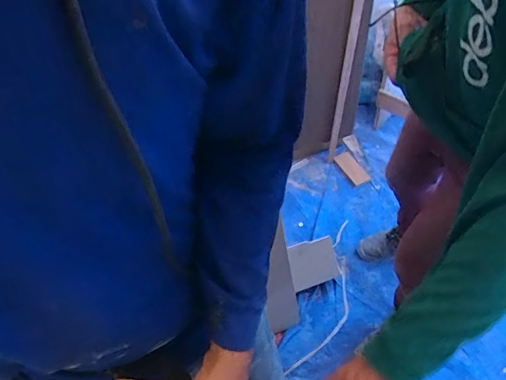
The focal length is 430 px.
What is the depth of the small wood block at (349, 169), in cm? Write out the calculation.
Endpoints: (339, 153), (364, 183)
True span ≈ 16.1 cm
Span in the image = √((364 − 339)² + (183 − 153)²) = 39 px
Distance from the camera = focal length × true span ÷ span in the image = 430 × 16.1 ÷ 39 = 177.5 cm
